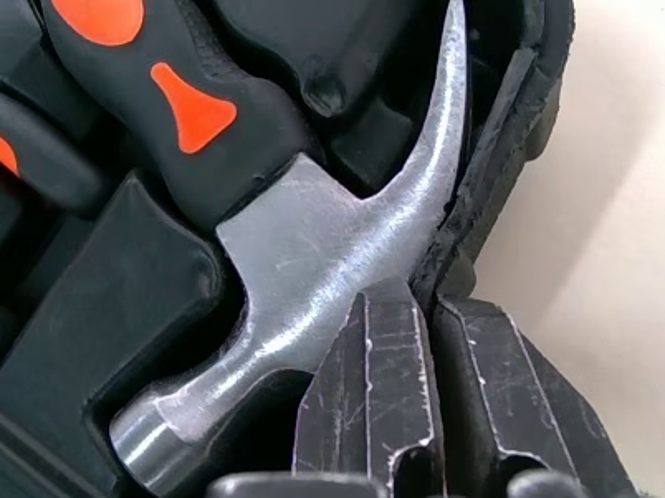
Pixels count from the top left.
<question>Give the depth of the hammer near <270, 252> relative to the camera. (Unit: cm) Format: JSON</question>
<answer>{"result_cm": 11.8}</answer>
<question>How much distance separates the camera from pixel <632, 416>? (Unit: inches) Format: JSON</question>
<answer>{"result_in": 4.6}</answer>
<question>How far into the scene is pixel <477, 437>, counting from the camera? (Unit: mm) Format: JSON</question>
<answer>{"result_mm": 66}</answer>
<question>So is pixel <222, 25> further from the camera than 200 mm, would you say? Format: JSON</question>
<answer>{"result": false}</answer>
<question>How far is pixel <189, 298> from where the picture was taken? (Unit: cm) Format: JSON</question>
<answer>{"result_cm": 12.3}</answer>
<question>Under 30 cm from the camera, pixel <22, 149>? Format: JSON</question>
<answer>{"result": true}</answer>
